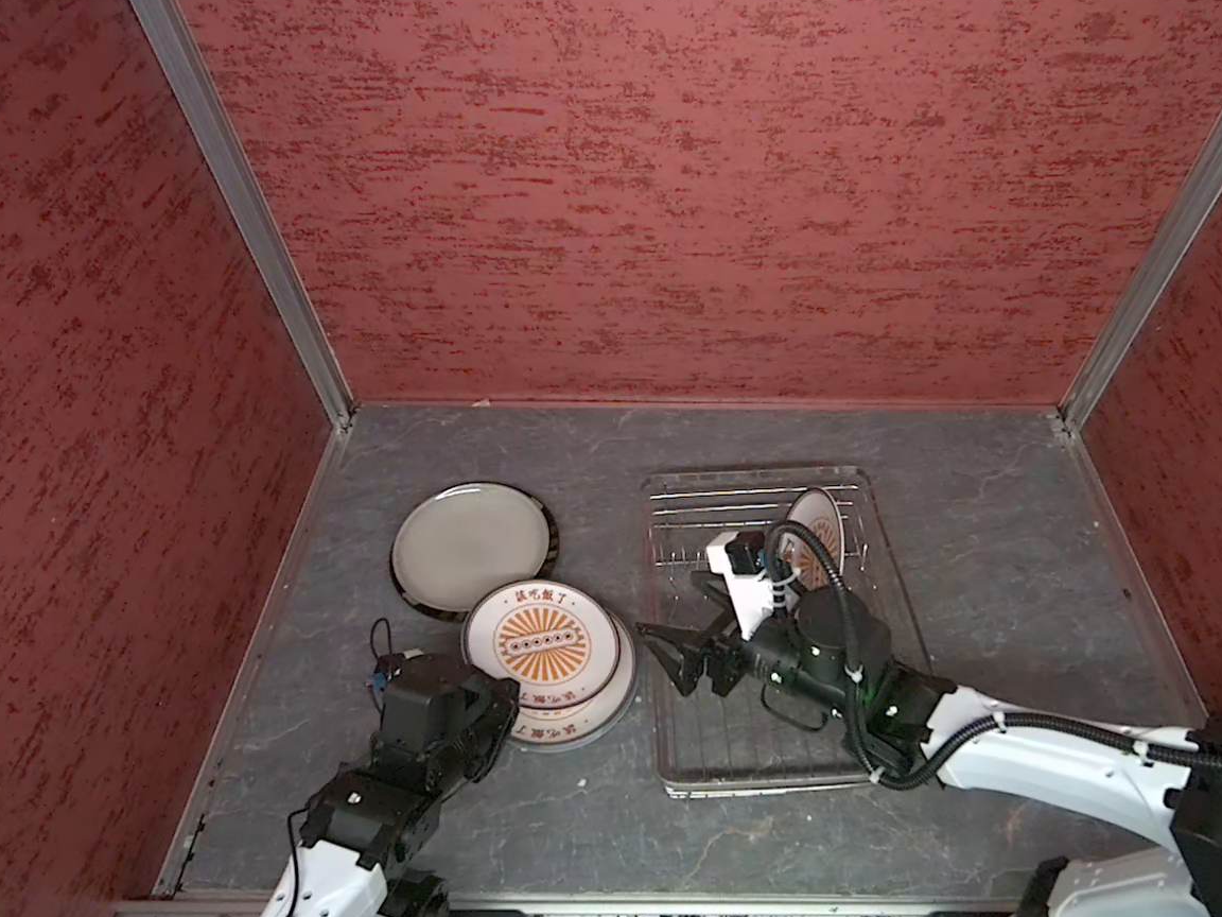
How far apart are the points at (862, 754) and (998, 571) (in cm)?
53.8
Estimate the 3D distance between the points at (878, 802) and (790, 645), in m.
0.300
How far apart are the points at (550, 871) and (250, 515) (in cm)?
61.2
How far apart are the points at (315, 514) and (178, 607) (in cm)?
29.7
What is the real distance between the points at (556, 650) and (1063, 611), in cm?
66.7
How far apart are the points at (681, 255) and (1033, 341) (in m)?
0.571
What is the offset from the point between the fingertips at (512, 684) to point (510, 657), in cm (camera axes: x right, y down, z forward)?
-0.7, -2.4, 2.2
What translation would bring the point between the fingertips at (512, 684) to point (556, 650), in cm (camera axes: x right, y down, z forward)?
4.0, -2.6, 4.9
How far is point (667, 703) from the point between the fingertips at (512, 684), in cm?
18.4
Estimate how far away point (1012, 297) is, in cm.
112.8
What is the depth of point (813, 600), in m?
0.625
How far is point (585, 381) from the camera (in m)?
1.255
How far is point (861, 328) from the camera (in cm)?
116.3
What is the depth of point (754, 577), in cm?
66.4
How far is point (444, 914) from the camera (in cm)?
68.3
